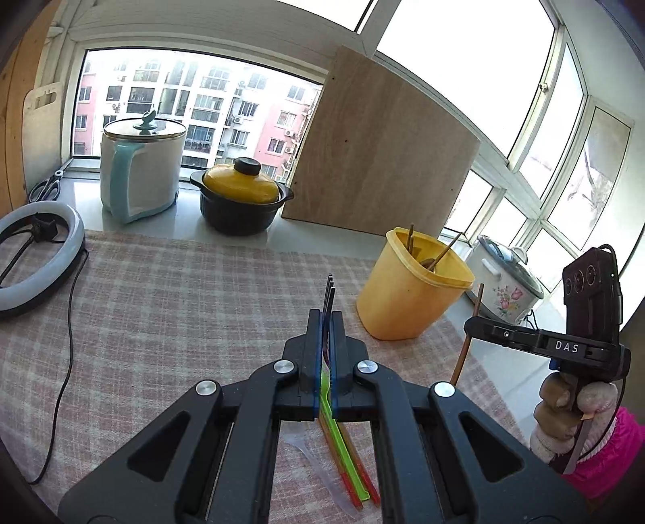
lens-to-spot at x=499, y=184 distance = 877mm
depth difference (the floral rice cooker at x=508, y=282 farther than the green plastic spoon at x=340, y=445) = 280mm
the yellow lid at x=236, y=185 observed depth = 384mm
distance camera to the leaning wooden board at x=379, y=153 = 550mm
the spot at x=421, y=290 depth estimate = 288mm
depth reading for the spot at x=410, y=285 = 291mm
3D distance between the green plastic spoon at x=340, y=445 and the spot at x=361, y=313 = 208mm
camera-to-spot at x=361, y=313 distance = 375mm
